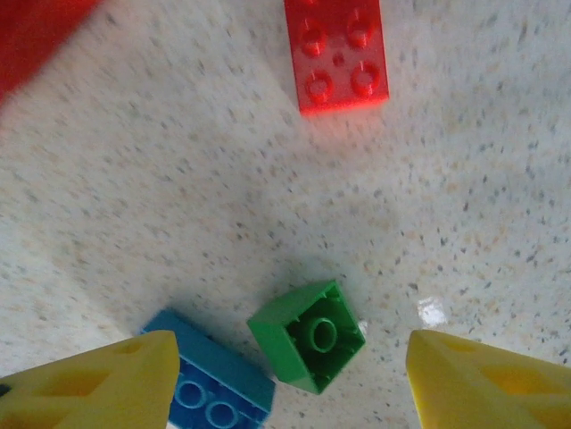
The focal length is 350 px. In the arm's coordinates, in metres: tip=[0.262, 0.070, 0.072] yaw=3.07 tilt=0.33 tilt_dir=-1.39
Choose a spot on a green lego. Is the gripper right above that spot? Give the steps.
Green lego: pixel (308, 335)
Spot straight below the gripper: (303, 276)
Error right in the picture ≈ 0.002 m
Error up in the picture ≈ -0.017 m
Picture right, in the arm's axes = (cos(yaw), sin(yaw)) = (cos(3.07), sin(3.07)) = (-0.997, 0.072)
Picture up, in the arm's axes = (-sin(yaw), cos(yaw)) = (-0.072, -0.997)
Move = error right · picture right + error up · picture up = 0.002 · (-0.997, 0.072) + (-0.017) · (-0.072, -0.997) = (-0.001, 0.017) m
Goal = tip + move = (0.262, 0.070) + (-0.001, 0.017) = (0.261, 0.087) m
Length of the move = √((-0.001)² + 0.017²) = 0.017 m
Lined up (within 0.02 m)? 0.017 < 0.02, so yes
